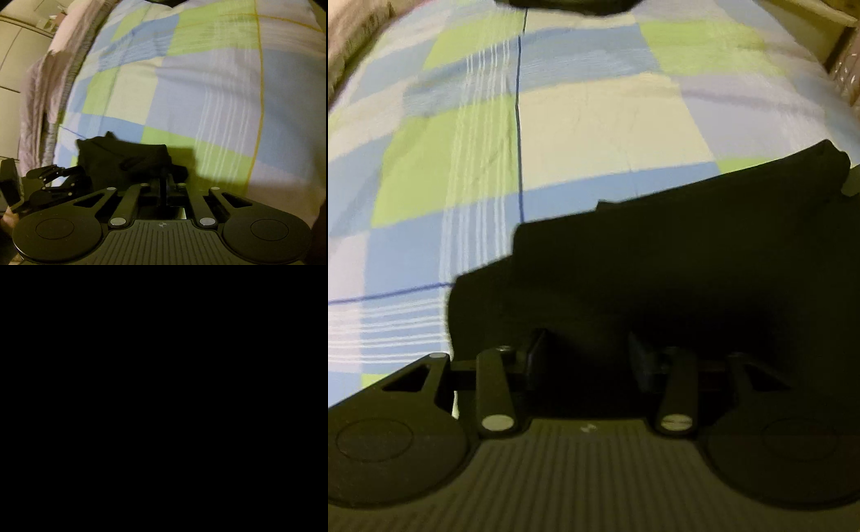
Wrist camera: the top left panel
How much distance separates the camera from the surface at (106, 217)?
Answer:
Maybe 6.8 cm.
The surface at (251, 53) is how far from the camera?
Answer:
Maybe 14.1 cm.
Which of the surface at (92, 210) or the surface at (277, 84) is the shorter distance from the camera?
Answer:
Pretty sure it's the surface at (92, 210).
How far from the camera would you say the surface at (49, 105) is?
Answer:
Roughly 58.2 cm.
distance camera the surface at (125, 217)
Answer:
Its depth is about 6.0 cm.
is the camera less than 10 cm away from the surface at (188, 142)
Write 1 for yes and 0 for no.
Answer:
0
